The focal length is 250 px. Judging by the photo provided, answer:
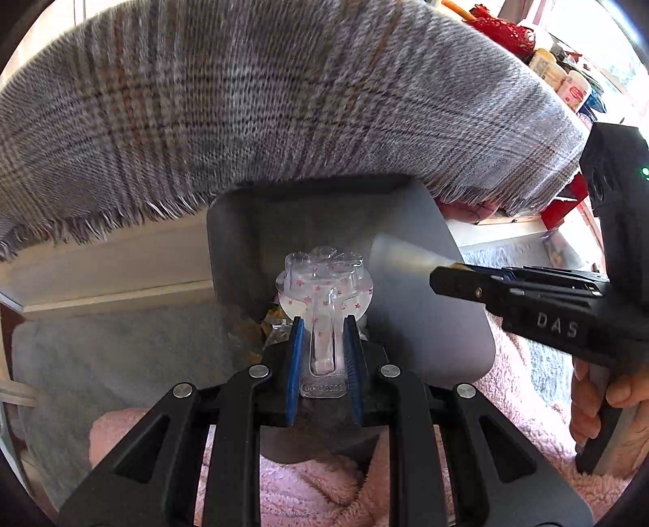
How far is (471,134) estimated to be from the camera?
153 millimetres

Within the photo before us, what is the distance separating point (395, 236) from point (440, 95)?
0.113 metres

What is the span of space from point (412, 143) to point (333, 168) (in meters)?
0.062

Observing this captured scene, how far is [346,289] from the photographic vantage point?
153 mm

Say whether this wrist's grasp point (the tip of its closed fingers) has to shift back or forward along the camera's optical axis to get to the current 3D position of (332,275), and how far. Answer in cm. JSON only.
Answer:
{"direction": "forward", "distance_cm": 2.7}

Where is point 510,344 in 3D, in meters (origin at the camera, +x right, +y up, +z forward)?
(0.266, -0.120, 0.271)

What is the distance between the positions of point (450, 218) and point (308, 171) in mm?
359

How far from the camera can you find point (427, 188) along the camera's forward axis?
0.715 feet

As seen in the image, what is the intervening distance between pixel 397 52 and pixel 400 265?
0.145 metres

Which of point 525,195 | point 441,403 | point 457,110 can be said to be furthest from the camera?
point 525,195

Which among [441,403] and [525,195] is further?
[525,195]

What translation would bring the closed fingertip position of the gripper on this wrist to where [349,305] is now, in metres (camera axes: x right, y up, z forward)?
(0.014, 0.009, 0.015)

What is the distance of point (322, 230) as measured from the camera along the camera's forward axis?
7.10 inches

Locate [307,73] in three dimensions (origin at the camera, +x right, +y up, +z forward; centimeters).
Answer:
(-0.9, 9.0, 9.5)

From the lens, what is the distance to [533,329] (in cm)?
7.6

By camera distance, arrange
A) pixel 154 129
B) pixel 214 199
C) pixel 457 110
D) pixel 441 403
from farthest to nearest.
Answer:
pixel 214 199 > pixel 457 110 > pixel 154 129 > pixel 441 403

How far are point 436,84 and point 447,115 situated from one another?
31 mm

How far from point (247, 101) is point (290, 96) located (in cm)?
2.2

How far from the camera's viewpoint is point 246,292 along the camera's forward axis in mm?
150

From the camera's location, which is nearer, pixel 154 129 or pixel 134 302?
pixel 154 129

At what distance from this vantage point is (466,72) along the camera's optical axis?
0.324 ft

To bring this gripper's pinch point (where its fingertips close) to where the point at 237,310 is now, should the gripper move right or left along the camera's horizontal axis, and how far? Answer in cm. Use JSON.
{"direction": "left", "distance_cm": 5.3}

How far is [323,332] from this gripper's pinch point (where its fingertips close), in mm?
4

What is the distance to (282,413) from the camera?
2.43 inches

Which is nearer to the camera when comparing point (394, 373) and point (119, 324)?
point (394, 373)

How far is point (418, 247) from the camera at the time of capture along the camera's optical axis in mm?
192

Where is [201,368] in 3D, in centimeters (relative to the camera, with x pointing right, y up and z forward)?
(-17.7, -15.3, 30.3)
